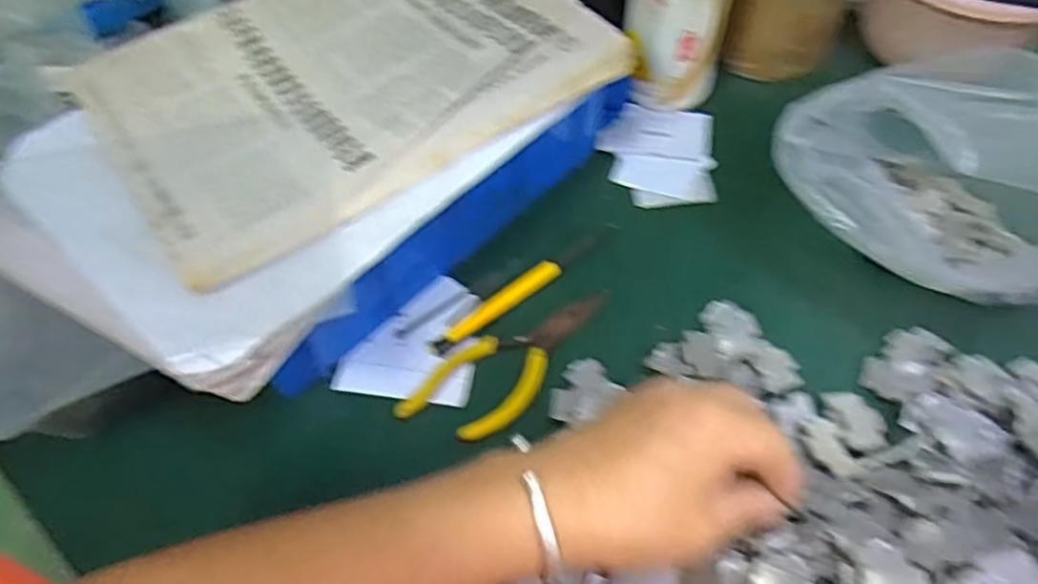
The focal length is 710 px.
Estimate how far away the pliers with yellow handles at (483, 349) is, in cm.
41.3
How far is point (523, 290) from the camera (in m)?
0.432
